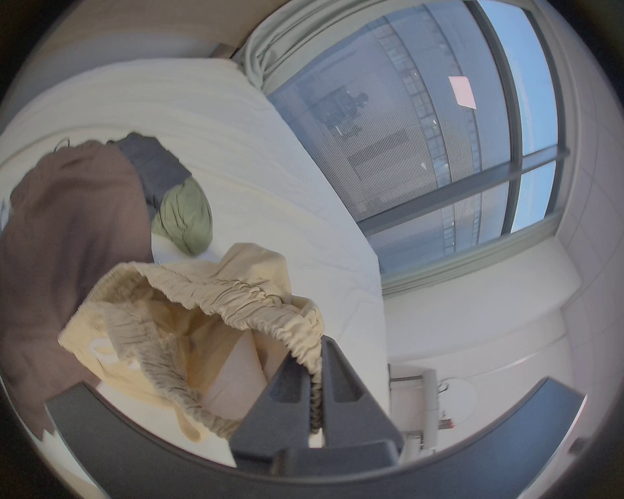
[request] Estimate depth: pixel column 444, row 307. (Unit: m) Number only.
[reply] 1.60
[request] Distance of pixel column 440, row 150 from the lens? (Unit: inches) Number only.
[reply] 37
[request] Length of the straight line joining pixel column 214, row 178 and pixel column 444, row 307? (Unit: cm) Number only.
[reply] 234
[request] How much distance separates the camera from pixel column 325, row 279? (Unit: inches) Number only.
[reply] 25
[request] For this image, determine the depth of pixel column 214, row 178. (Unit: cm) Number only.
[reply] 34
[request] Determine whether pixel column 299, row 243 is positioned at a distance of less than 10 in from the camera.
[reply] no
